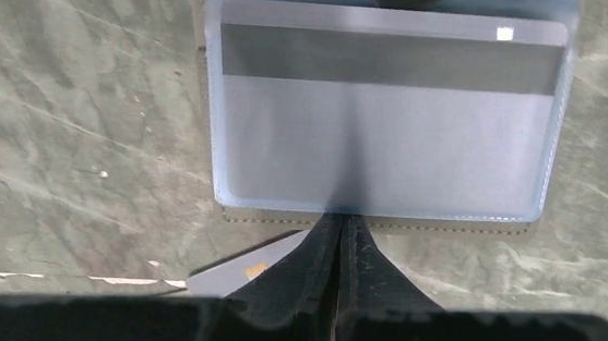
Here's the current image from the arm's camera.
**How far am I from the silver-grey credit card, measured at the fingertips?**
3.9cm away.

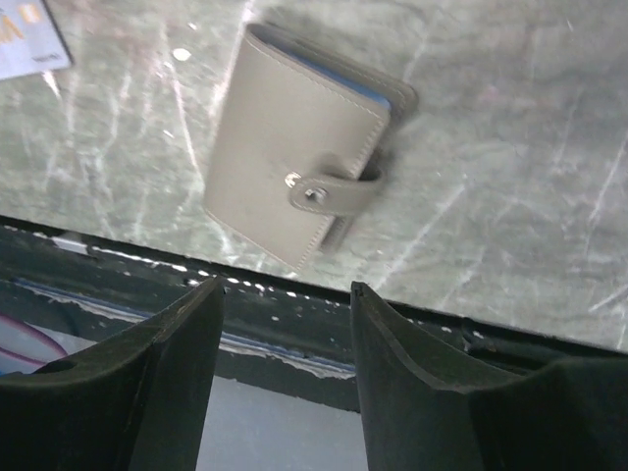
**How far am I from the card holder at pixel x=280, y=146, measured at the fingertips?**
7.9cm away.

